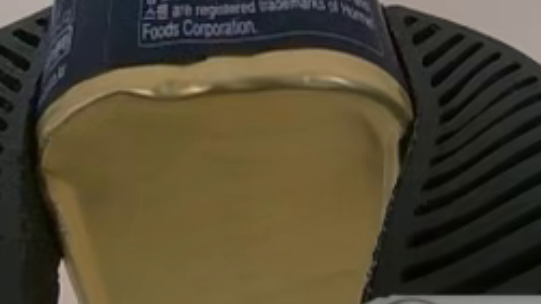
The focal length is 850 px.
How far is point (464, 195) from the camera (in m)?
0.084
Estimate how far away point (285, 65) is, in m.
0.093
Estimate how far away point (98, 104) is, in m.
0.091
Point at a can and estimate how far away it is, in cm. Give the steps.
Pixel: (223, 225)
Opposite edges: (40, 160), (406, 135)
Apparent size = √((406 − 40)² + (160 − 135)²) = 367 px
Real size ≈ 4.1 cm
Distance from the camera = focal length × real size / apparent size = 850 × 4.1 / 367 = 9.5 cm
